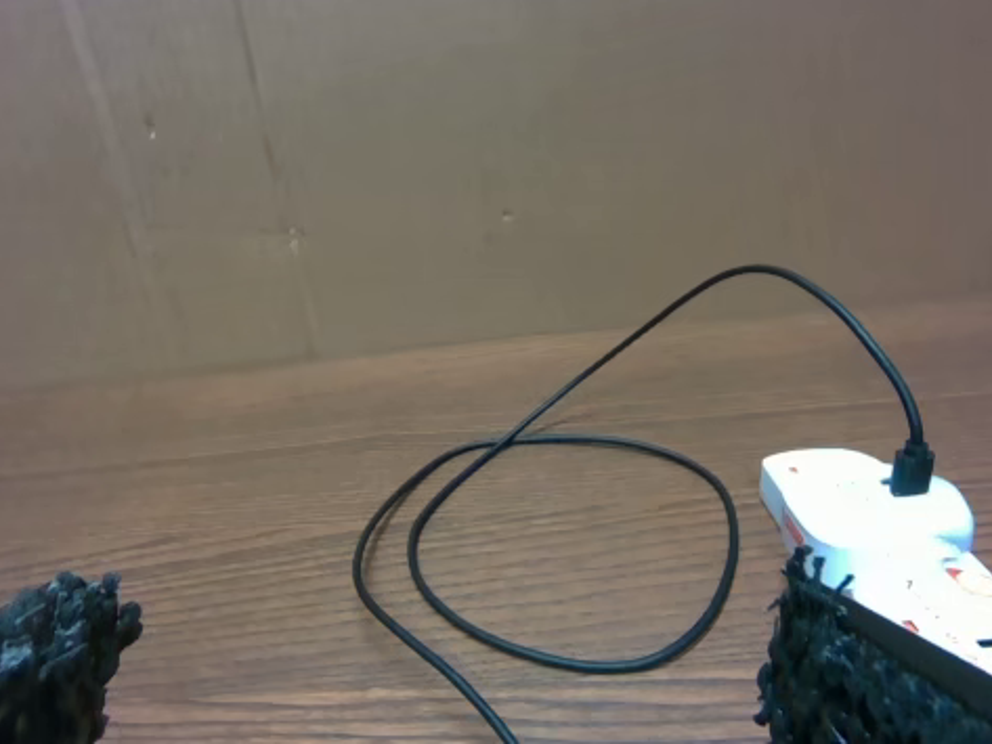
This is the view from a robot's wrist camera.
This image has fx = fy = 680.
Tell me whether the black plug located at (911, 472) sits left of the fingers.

No.

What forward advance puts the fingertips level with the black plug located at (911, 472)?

About 0.167m.

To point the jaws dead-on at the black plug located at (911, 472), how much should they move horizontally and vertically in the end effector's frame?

0.190m to the right, 0.087m down.

